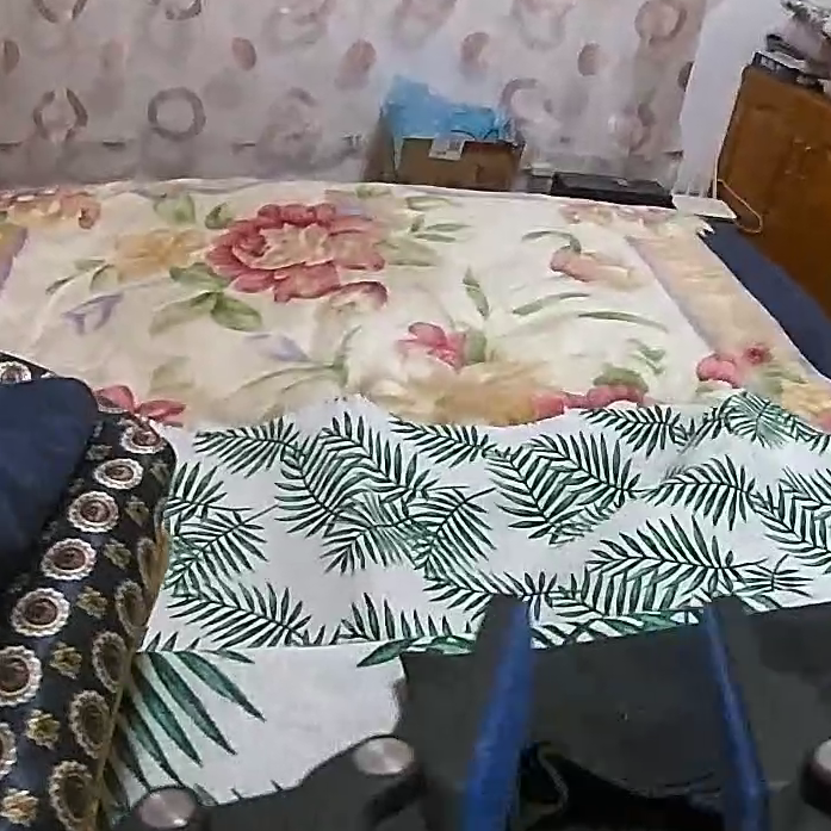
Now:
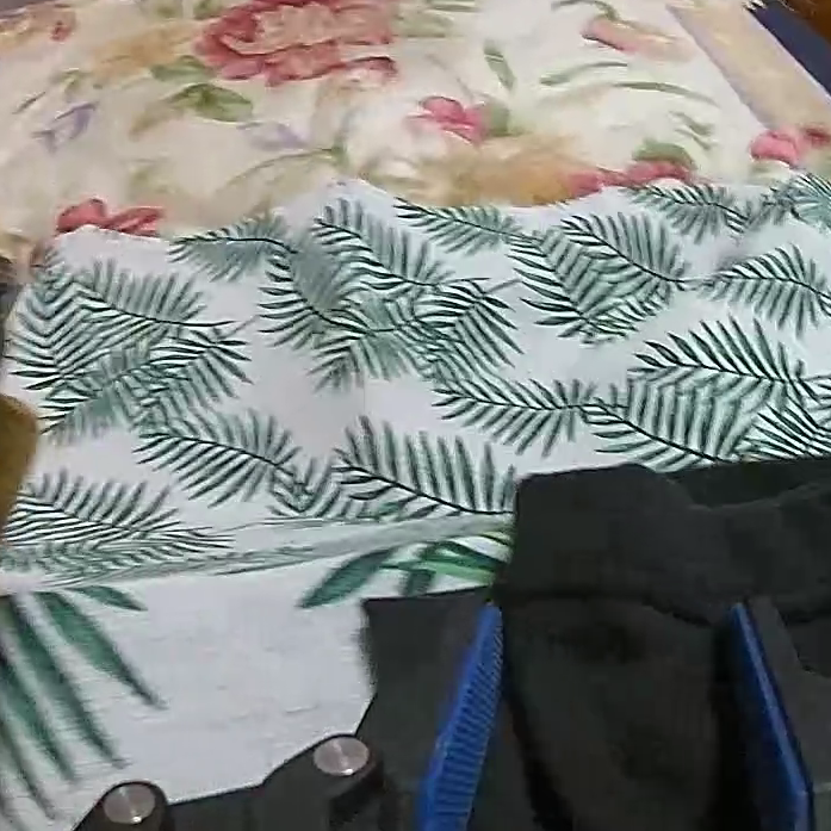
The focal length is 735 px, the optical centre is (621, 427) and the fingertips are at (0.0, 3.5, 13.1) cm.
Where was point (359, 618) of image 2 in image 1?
[399, 672]
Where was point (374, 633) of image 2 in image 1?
[410, 683]
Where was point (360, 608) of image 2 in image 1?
[401, 665]
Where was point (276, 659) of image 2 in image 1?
[336, 697]
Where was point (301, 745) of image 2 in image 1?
[341, 746]
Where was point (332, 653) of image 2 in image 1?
[378, 696]
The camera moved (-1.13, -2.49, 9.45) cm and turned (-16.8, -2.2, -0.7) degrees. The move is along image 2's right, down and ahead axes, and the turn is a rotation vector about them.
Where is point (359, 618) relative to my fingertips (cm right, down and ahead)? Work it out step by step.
In image 1: (399, 672)
Lens distortion: too large to triangulate
Estimated depth: about 13.0 cm
Right of the camera: about -5.0 cm
Down from the camera: about 3.6 cm
Offset = (right, down, depth) - fingertips = (-5.0, 3.6, 13.0) - (0.0, 3.5, 13.1) = (-5.0, 0.1, -0.1) cm
Between the fingers? maybe
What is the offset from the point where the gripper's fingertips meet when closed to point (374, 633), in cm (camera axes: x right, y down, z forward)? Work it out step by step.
In image 1: (410, 683)
Lens distortion: too large to triangulate
Estimated depth: about 12.7 cm
Right of the camera: about -4.6 cm
Down from the camera: about 3.8 cm
Offset = (right, down, depth) - fingertips = (-4.6, 3.8, 12.7) - (0.0, 3.5, 13.1) = (-4.6, 0.3, -0.4) cm
Between the fingers? maybe
